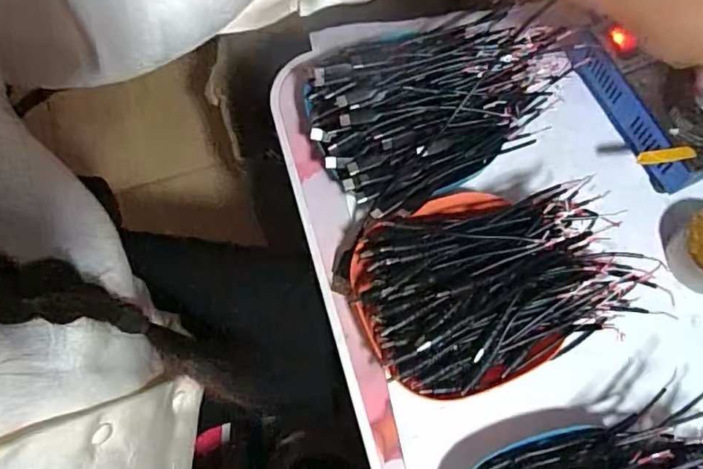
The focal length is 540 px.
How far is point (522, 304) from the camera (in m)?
0.350
